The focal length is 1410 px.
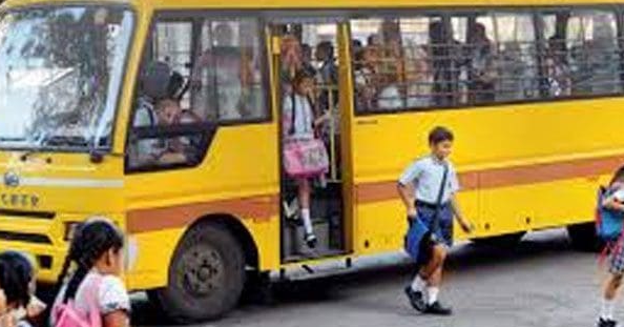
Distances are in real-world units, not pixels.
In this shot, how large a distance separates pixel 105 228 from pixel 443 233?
5541 millimetres

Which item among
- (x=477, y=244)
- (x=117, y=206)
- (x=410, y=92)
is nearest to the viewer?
(x=117, y=206)

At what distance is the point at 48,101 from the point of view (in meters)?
10.3

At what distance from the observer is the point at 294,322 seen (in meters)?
10.6

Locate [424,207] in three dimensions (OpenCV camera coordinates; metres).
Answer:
(0.85, 0.33, 10.63)

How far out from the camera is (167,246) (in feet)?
33.4

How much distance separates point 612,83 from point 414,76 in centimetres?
279

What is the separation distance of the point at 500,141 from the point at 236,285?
3170 millimetres

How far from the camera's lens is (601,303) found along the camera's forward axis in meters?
11.0

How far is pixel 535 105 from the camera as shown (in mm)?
13096

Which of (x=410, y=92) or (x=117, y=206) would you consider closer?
(x=117, y=206)

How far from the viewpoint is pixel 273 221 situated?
1090 cm

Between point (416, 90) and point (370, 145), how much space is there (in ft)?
2.63

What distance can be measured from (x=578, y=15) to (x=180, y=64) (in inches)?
192

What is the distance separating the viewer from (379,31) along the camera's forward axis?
11.9 metres

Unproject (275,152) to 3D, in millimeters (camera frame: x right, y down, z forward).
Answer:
(-281, -81, 10912)

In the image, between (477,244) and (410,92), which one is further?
(477,244)

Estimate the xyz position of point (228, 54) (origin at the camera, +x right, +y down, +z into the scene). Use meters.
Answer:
(-0.63, -0.83, 10.69)

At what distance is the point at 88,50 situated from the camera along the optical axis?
406 inches

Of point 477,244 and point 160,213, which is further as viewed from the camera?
point 477,244

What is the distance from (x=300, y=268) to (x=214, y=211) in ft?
7.10

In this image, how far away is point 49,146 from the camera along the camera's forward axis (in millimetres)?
10155

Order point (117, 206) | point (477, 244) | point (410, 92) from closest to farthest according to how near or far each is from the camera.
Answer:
1. point (117, 206)
2. point (410, 92)
3. point (477, 244)
